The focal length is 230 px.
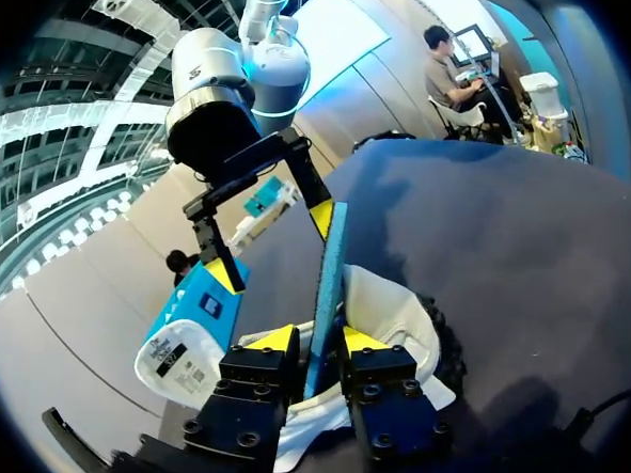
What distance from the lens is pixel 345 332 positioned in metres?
0.102

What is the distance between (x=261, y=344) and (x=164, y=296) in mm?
2328

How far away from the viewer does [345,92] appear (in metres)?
1.753

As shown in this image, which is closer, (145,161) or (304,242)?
(304,242)

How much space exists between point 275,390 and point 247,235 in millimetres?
2284

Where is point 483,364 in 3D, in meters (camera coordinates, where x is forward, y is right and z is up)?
(0.113, 0.125, -0.095)

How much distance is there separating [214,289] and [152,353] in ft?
1.339

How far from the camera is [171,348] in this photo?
13.5 centimetres

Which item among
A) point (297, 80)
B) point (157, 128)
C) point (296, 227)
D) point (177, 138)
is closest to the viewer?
point (177, 138)

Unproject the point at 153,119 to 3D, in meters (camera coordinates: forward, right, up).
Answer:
(3.968, -4.044, 2.939)

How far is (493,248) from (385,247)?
0.158 metres

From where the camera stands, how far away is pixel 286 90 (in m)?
0.282

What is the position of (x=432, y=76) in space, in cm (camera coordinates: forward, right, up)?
(121.7, 88.2, 122.0)

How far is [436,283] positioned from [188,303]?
44.7 centimetres

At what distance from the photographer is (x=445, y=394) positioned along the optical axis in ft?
0.337

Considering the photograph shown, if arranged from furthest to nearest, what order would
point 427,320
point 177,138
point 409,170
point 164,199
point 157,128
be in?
point 157,128
point 164,199
point 409,170
point 177,138
point 427,320

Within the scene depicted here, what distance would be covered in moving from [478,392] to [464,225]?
189 mm

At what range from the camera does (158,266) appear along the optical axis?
1.963m

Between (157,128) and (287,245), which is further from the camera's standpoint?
(157,128)

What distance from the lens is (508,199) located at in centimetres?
19.4

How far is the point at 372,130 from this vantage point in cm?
193.2

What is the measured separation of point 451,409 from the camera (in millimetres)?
105

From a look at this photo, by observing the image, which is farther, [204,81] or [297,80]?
[297,80]
